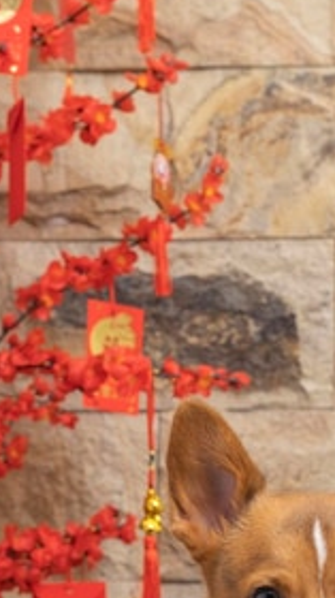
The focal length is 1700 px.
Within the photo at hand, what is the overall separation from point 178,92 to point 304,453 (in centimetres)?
58

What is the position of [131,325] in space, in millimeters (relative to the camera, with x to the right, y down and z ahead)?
(-50, 37, 2339)

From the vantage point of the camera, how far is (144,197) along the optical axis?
8.54 ft

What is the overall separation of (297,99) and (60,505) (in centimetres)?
71

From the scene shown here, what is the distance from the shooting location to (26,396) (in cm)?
230

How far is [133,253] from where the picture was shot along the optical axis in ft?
7.56

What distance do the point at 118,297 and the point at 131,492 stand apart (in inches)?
11.6

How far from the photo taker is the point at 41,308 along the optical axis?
2.31 m

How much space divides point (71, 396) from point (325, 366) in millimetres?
386

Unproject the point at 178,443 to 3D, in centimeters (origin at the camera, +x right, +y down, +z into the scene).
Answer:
(1, 14, 162)

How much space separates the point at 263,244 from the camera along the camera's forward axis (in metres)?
2.58

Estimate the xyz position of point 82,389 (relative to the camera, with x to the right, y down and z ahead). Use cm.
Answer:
(-11, 12, 223)

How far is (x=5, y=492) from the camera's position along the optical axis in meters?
2.57

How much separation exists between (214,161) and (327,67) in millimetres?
321

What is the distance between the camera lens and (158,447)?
257 centimetres

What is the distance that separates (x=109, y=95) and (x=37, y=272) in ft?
0.97

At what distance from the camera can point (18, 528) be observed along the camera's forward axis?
2.43m

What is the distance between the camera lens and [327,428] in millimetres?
2533
